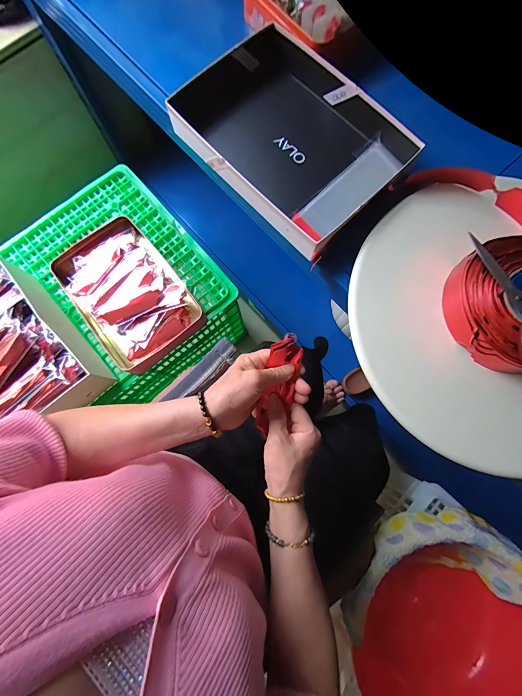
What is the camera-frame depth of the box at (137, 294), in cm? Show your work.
Opposite edges: (86, 237), (170, 352)
Physical size across the line of sight ≈ 31.1 cm
Apparent size = √((170 - 86)² + (352 - 237)²) = 142 px
Focal length ≈ 300 px
Distance = focal length · physical size / apparent size = 300 · 31.1 / 142 = 65.7 cm
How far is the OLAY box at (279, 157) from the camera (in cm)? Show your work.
Opposite edges: (217, 60), (367, 203)
Physical size across the line of sight ≈ 31.4 cm
Apparent size = √((367 - 217)² + (203 - 60)²) = 207 px
Distance = focal length · physical size / apparent size = 300 · 31.4 / 207 = 45.5 cm
